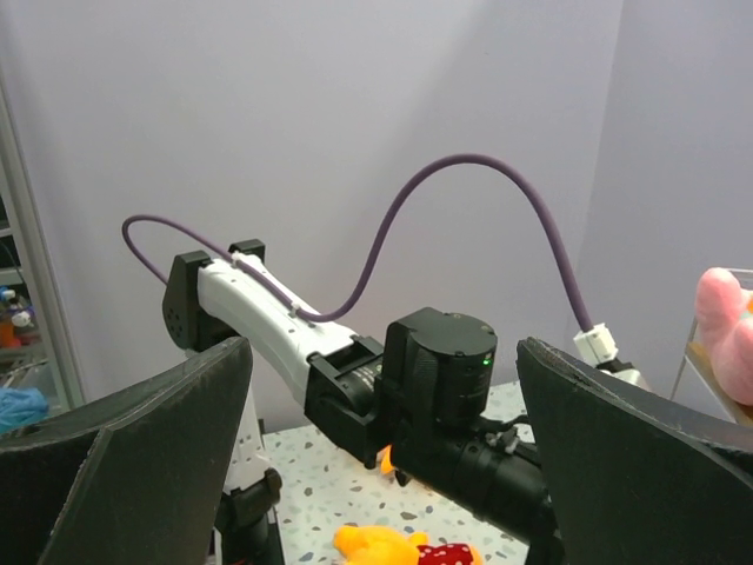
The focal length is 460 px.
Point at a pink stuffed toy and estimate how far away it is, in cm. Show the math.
Pixel: (722, 300)
Edges: (724, 270), (724, 390)
Size in pixels = 390 - 270 = 120 px
Physical size ~ 8.2 cm
Depth = focal length * physical size / size in pixels = 460 * 8.2 / 120 = 31.4 cm
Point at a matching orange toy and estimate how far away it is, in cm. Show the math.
Pixel: (367, 544)
Edges: (335, 545), (468, 545)
Size in pixels = 468 - 335 = 133 px
Physical size ~ 17.5 cm
Depth = focal length * physical size / size in pixels = 460 * 17.5 / 133 = 60.5 cm
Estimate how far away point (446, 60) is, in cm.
78.3
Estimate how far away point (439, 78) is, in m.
0.790
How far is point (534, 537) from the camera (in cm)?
26.0
